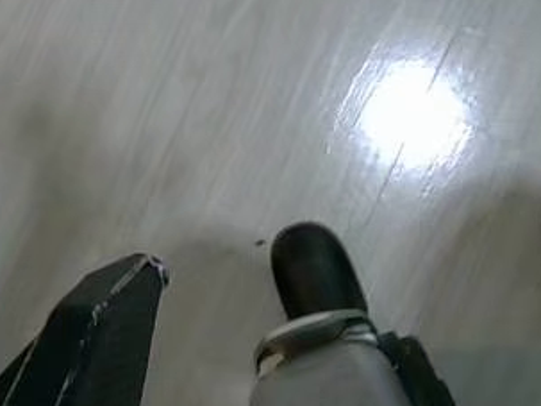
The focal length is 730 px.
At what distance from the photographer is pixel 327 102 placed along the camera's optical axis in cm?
65.8

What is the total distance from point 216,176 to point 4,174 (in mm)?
192

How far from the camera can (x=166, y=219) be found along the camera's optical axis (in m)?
0.673

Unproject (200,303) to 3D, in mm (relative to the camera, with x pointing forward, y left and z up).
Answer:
(681, 63, -92)

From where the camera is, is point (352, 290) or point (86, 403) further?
point (352, 290)

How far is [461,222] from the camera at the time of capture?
26.21 inches

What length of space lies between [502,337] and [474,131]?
19.5cm

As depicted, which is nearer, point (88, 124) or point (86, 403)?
point (86, 403)

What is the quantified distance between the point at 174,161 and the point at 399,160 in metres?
0.206

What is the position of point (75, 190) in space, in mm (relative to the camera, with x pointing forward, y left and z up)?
(673, 176, 12)

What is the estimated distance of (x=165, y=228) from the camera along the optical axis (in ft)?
2.211

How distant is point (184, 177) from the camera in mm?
669

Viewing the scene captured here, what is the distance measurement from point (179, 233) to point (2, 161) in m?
0.172

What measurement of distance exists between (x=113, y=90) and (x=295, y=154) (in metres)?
0.174

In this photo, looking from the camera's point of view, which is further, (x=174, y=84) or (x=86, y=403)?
(x=174, y=84)

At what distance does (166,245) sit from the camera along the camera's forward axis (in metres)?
0.675

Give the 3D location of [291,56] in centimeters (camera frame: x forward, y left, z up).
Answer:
(65.4, -2.0, 13.3)

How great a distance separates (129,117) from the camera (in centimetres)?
66.4

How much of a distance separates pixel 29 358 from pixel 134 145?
0.596 metres

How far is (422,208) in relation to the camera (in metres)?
0.663

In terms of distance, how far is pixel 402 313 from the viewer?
2.203ft
